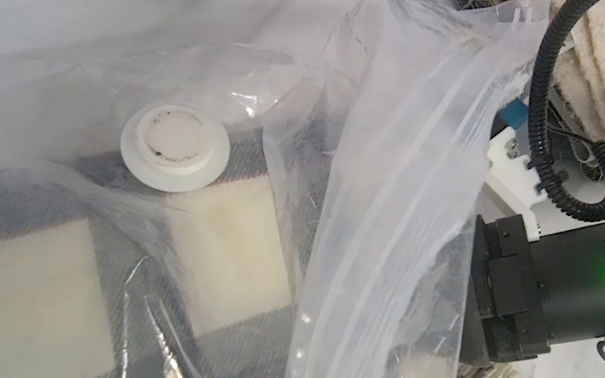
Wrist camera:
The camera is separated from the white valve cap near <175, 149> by 33.2 cm.
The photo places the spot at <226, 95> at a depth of 39.8 cm.
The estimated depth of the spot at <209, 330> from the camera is 31.7 cm.
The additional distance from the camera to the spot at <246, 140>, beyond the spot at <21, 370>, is 10.1 cm.
